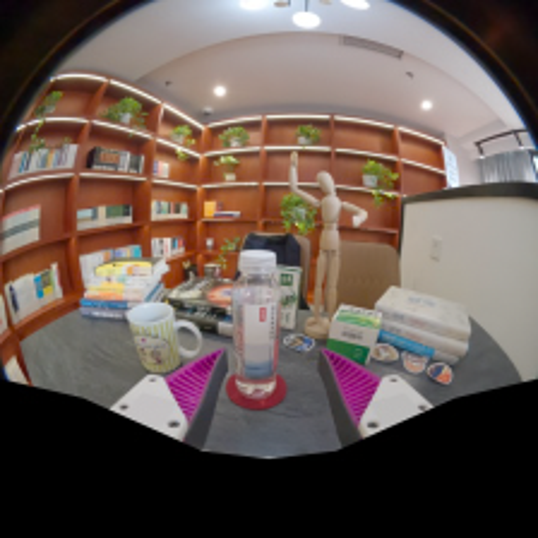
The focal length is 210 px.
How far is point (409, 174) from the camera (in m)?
1.809
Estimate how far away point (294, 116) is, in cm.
187.0
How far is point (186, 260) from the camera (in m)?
2.623
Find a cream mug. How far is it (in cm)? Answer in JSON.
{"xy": [154, 325], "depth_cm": 25.1}
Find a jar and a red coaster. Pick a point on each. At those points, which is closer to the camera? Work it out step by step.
Jar: at (255, 294), depth ≈ 21.3 cm
Red coaster: at (279, 392), depth ≈ 25.5 cm
Depths: 21.3 < 25.5
Closer to the camera: jar
